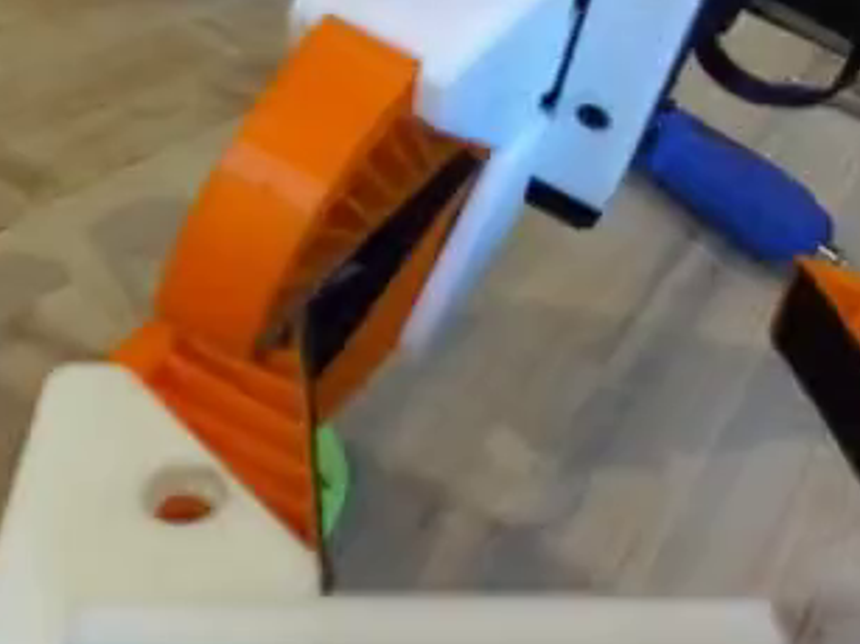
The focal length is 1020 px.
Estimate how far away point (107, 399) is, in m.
0.131
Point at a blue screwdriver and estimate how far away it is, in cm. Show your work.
Position in the image: (724, 183)
Edge pixels: (715, 232), (766, 161)
Apparent size = sqrt((766 - 715)**2 + (232 - 161)**2) = 87 px
Physical size ~ 4.7 cm
Depth = focal length * physical size / apparent size = 1020 * 4.7 / 87 = 55.1 cm
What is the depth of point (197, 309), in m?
0.135
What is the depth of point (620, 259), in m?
0.532
